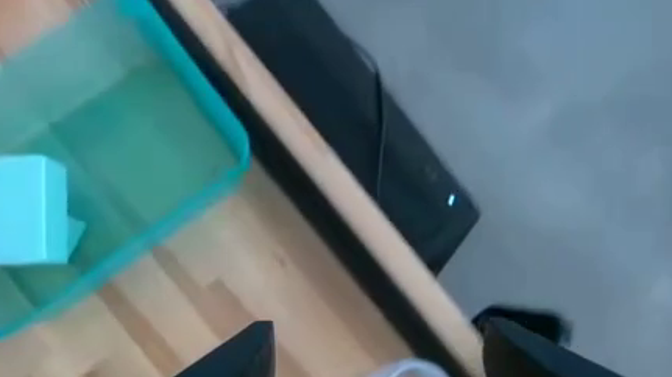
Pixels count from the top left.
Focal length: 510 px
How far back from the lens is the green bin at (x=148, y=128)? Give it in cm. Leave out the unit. 35.1
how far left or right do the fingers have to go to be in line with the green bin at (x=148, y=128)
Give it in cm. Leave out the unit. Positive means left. 14.2
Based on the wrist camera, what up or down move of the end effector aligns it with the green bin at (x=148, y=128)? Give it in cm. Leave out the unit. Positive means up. 1.4
